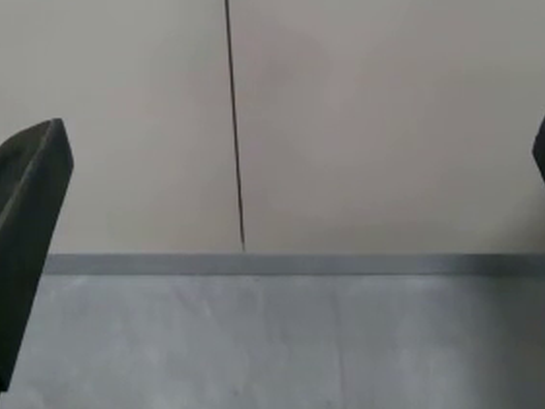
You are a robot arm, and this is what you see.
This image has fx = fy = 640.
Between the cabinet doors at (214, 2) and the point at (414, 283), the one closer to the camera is the cabinet doors at (214, 2).
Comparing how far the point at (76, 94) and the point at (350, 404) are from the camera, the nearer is the point at (76, 94).
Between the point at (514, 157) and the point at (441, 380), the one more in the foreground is the point at (514, 157).
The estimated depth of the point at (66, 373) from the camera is 84.8 cm.
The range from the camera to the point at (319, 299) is 93.4 cm.
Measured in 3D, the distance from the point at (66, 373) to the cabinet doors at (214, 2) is 54.6 cm.
